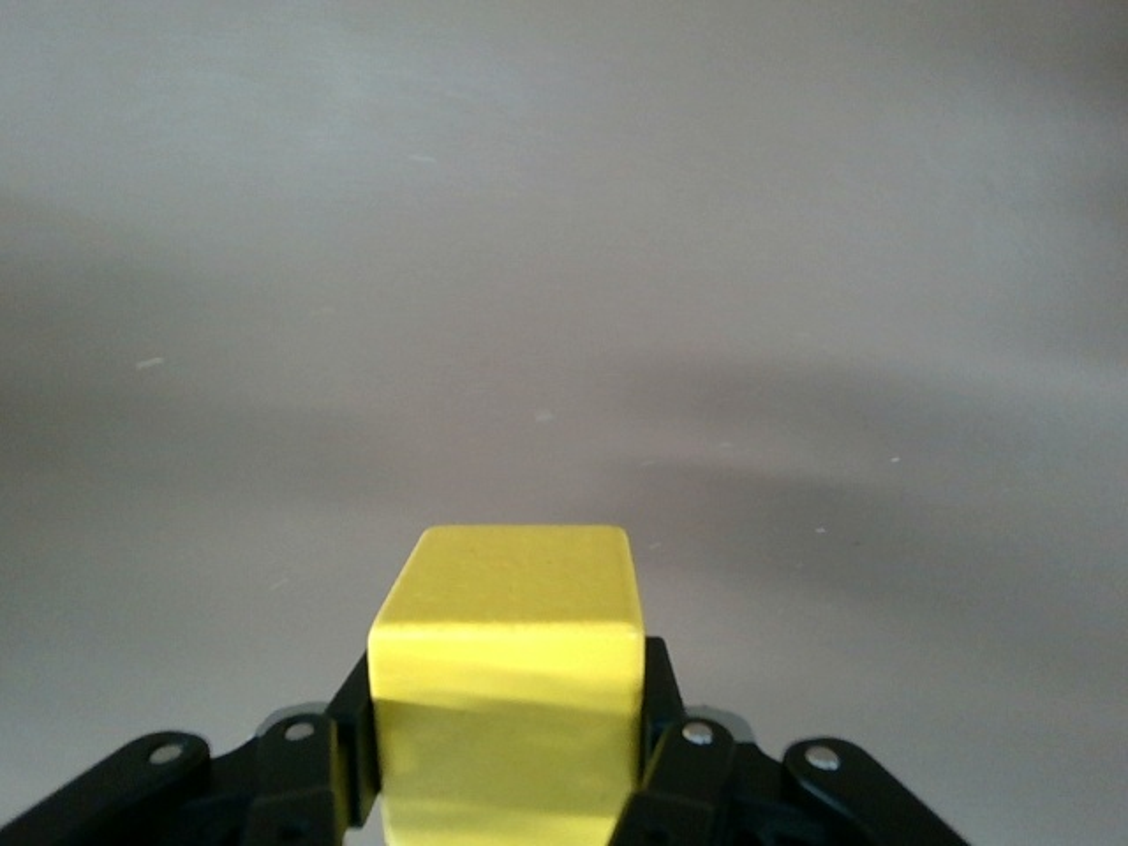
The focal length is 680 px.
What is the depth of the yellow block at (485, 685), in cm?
12.7
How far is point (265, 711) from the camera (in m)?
0.444
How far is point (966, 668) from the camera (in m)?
0.406
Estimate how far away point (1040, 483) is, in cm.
37.0
